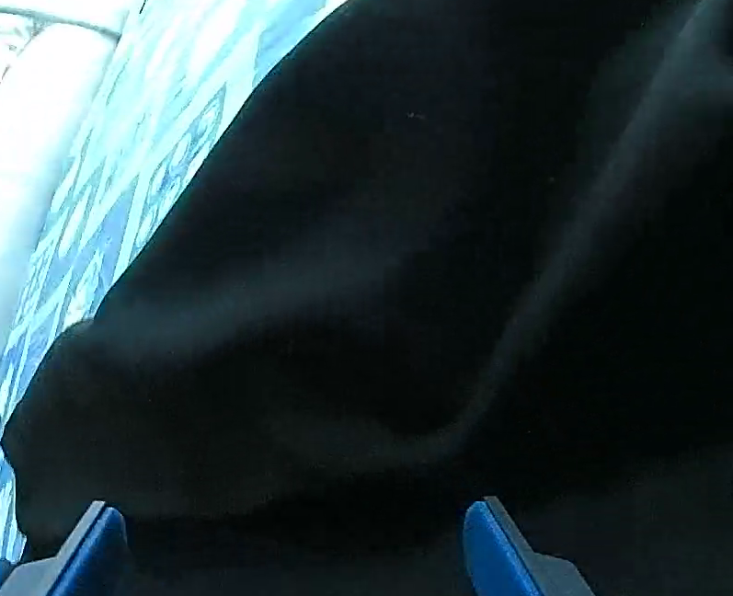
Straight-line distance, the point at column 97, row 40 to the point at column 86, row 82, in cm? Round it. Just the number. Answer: 19
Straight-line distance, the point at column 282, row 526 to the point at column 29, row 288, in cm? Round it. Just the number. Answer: 102
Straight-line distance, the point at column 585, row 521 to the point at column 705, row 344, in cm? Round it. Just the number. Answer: 5
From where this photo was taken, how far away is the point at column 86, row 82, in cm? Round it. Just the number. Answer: 133
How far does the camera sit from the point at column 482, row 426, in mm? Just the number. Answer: 141
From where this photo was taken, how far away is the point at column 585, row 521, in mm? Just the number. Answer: 116
